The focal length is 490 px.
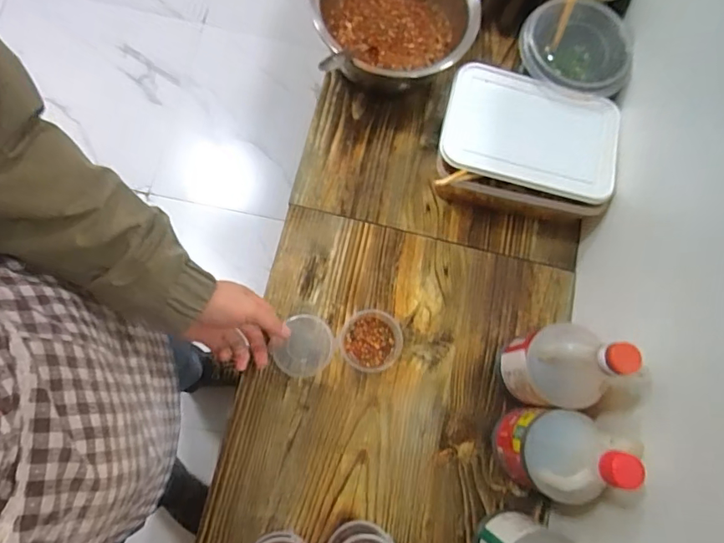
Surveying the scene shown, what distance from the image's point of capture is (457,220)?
0.68m

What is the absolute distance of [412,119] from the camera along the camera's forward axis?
2.350 ft

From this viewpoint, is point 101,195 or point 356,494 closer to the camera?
point 101,195

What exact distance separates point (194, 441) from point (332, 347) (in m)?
0.82

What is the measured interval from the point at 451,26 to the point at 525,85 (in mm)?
164

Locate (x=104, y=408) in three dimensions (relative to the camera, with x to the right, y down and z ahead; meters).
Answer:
(-0.206, 0.109, 0.390)

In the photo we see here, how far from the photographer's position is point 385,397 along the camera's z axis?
604 millimetres

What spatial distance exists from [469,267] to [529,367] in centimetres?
18.1

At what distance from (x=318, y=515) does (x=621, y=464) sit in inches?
13.29

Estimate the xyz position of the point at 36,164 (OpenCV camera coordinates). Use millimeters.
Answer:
(-244, -80, 364)

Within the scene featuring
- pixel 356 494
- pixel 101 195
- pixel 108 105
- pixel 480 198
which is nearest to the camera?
pixel 101 195

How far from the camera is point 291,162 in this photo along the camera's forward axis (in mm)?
1528

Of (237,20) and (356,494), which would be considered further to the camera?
(237,20)

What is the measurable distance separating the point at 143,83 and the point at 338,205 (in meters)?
1.21

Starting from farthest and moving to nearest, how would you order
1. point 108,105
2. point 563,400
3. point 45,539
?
point 108,105
point 563,400
point 45,539

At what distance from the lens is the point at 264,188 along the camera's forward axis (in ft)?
5.14

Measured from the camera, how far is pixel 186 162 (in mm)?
1569

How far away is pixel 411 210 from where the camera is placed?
675mm

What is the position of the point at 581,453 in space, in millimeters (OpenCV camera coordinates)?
(198, 164, 440)

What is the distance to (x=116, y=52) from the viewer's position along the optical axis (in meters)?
1.54

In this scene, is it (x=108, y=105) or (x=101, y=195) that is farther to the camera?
(x=108, y=105)

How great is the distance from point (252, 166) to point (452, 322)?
3.633 ft

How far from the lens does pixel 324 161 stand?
26.75 inches
